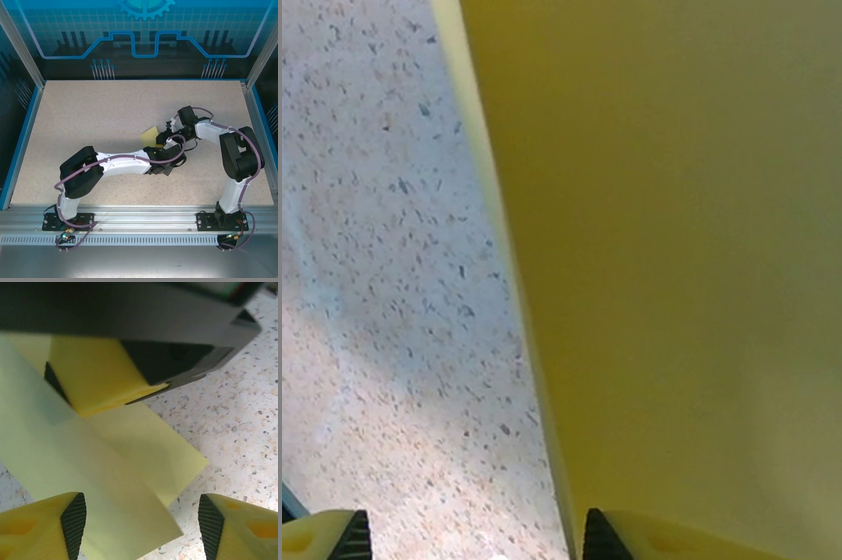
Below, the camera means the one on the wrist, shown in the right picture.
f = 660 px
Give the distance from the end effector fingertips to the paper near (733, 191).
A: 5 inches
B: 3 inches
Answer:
B: 3 inches
